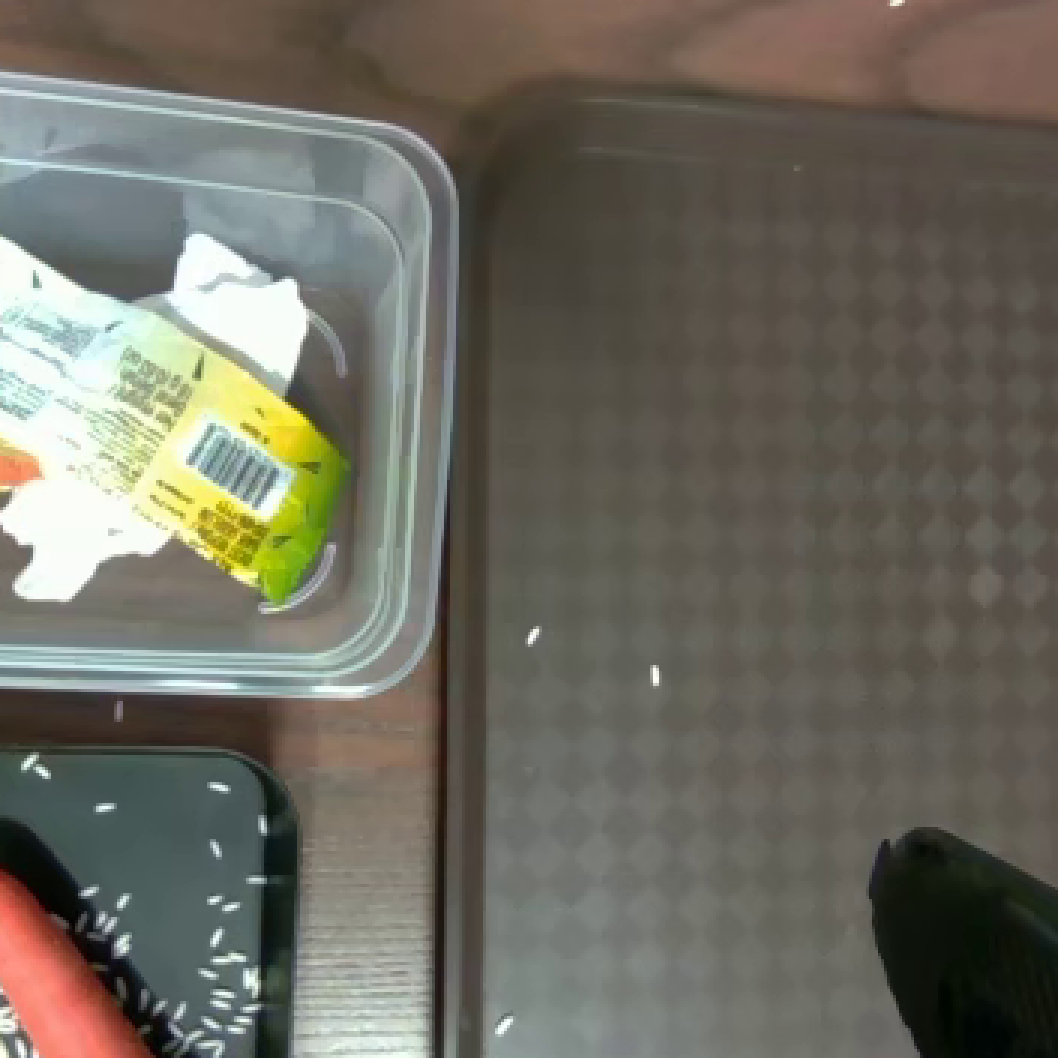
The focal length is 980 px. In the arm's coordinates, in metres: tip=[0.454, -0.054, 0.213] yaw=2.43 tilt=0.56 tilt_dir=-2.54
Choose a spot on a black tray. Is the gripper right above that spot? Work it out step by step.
Black tray: at (867, 603)
Where the gripper would land: (305, 698)
Offset right in the image ≈ 0.193 m
Offset up in the image ≈ 0.033 m
Image right, in the arm's axes = (cos(yaw), sin(yaw)) = (cos(2.43), sin(2.43)) = (-0.757, 0.653)
Image up, in the arm's axes = (-sin(yaw), cos(yaw)) = (-0.653, -0.757)
Move = offset right · image right + offset up · image up = 0.193 · (-0.757, 0.653) + 0.033 · (-0.653, -0.757) = (-0.168, 0.101) m
New position = tip + move = (0.454, -0.054) + (-0.168, 0.101) = (0.286, 0.047) m
Distance to move = √((-0.168)² + 0.101²) = 0.196 m
Lined up (within 0.02 m)? 0.196 ≥ 0.02, so no
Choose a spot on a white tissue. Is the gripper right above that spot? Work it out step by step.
White tissue: at (82, 529)
Where the gripper would land: (305, 698)
Offset right in the image ≈ -0.068 m
Offset up in the image ≈ 0.052 m
Image right, in the arm's axes = (cos(yaw), sin(yaw)) = (cos(2.43), sin(2.43)) = (-0.757, 0.653)
Image up, in the arm's axes = (-sin(yaw), cos(yaw)) = (-0.653, -0.757)
Move = offset right · image right + offset up · image up = -0.068 · (-0.757, 0.653) + 0.052 · (-0.653, -0.757) = (0.018, -0.084) m
New position = tip + move = (0.454, -0.054) + (0.018, -0.084) = (0.472, -0.138) m
Distance to move = √(0.018² + (-0.084)²) = 0.086 m
Lined up (within 0.02 m)? 0.086 ≥ 0.02, so no
